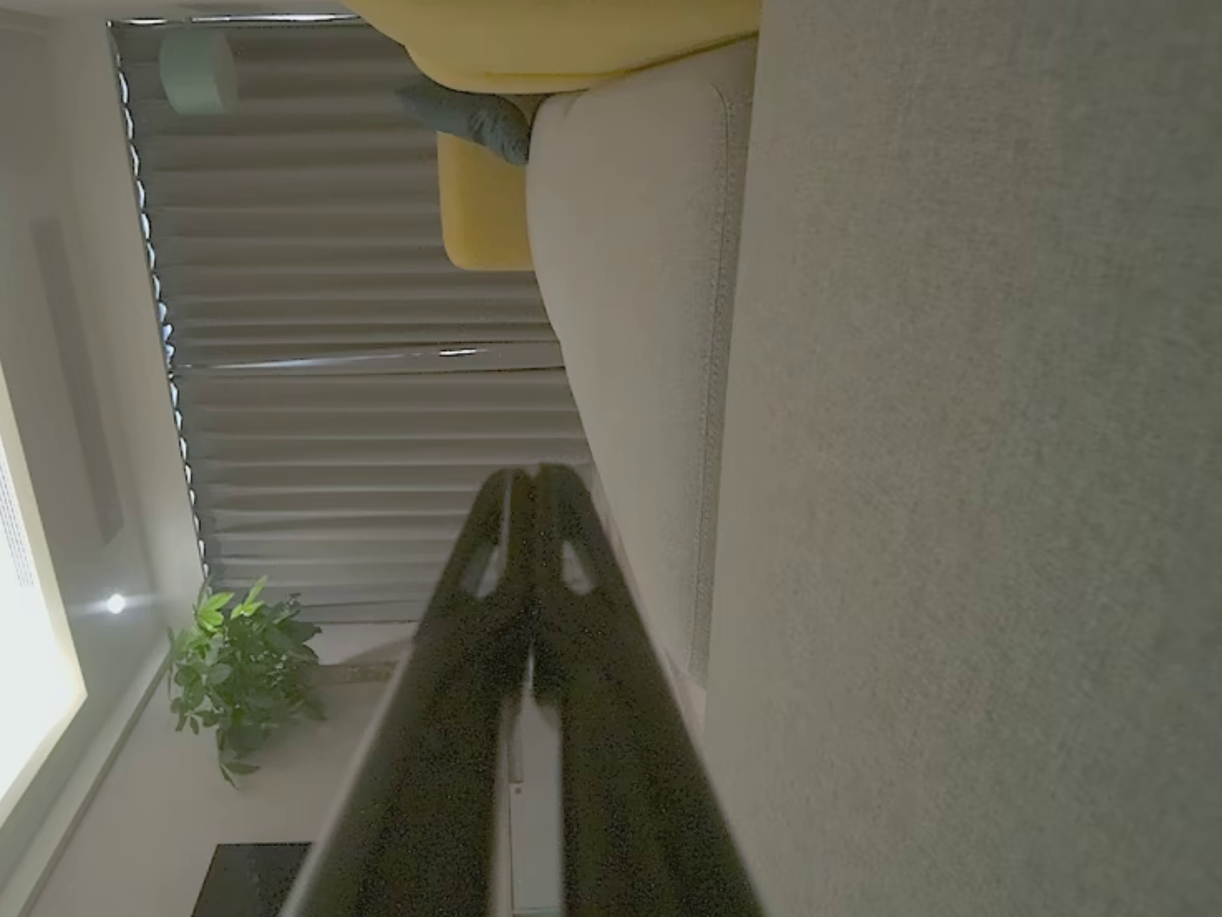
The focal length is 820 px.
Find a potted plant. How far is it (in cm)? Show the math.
Pixel: (247, 662)
Edge pixels: (177, 720), (304, 622)
Size in the image = sqrt((304 - 177)^2 + (720 - 622)^2) = 160 px
Real size ≈ 68.8 cm
Depth = focal length * real size / size in the image = 820 * 68.8 / 160 = 352.6 cm
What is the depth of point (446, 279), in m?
3.86
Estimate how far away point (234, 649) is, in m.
3.65
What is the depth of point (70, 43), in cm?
342.7
